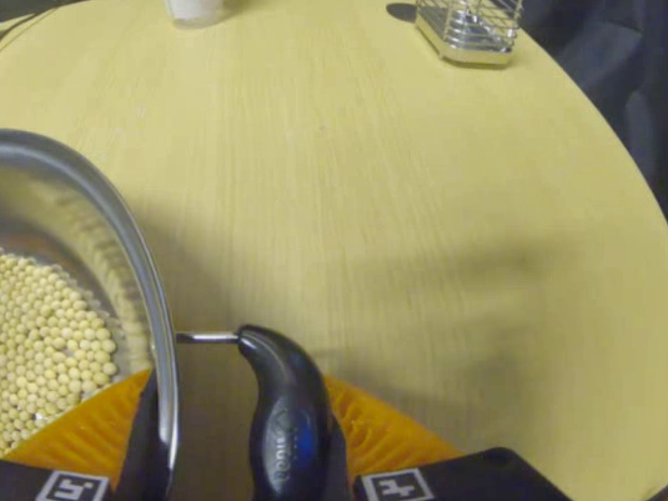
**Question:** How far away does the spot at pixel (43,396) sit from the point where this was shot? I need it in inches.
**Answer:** approx. 5.5 inches

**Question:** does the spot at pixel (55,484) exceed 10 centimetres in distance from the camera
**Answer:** no

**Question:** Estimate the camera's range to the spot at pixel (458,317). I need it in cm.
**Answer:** approx. 20.2 centimetres

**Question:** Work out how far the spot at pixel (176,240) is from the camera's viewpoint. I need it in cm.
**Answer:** approx. 20.7 centimetres

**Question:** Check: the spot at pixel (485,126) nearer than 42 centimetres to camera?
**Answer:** yes

